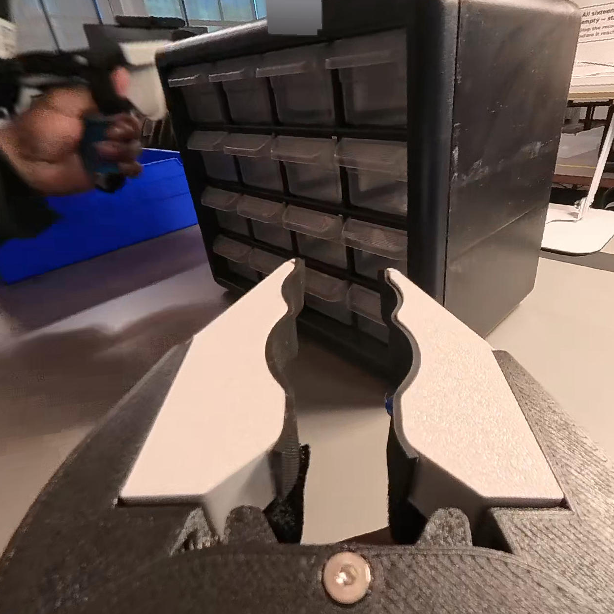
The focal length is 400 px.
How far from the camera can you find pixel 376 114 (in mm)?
200

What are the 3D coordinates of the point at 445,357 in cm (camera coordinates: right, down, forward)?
(3.3, 1.2, 9.0)

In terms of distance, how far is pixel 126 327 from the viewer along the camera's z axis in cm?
38.4

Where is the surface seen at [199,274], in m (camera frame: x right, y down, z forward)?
(-0.119, -0.039, 0.471)

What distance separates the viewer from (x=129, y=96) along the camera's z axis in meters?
0.397

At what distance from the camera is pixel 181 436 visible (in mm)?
75

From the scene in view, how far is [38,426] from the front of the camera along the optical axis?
28.0cm

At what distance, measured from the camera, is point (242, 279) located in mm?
395

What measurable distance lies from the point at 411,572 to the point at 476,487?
0.064 feet

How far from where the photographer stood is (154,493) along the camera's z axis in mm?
66

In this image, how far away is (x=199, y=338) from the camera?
0.326ft

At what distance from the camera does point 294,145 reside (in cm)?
25.1

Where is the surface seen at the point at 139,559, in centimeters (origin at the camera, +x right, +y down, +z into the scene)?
(-2.3, 3.5, 5.8)
